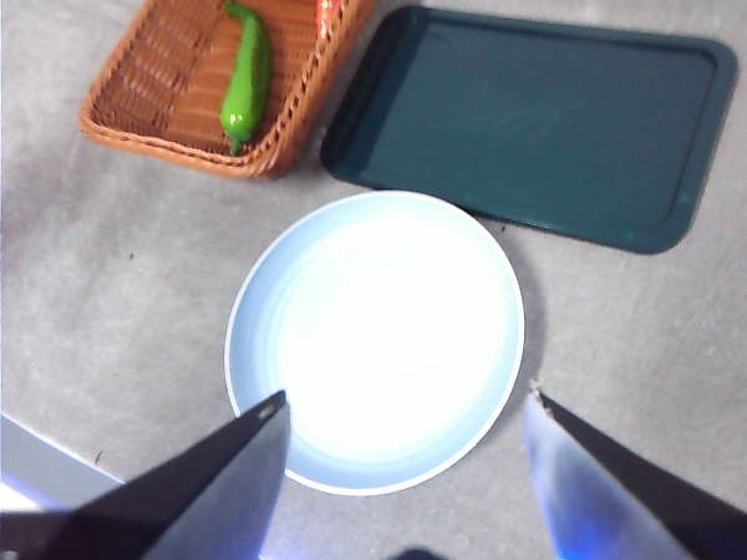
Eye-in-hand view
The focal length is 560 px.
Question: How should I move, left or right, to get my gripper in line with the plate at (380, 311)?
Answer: left

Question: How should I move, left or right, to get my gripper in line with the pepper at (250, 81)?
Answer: left

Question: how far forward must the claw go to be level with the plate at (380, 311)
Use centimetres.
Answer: 24.0

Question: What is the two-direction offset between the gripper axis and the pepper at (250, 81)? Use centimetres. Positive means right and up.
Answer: (-12.2, 7.0)

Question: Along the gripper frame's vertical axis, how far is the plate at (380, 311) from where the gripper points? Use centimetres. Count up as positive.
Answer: -7.6

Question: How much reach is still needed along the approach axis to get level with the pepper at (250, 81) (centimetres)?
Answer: 35.6

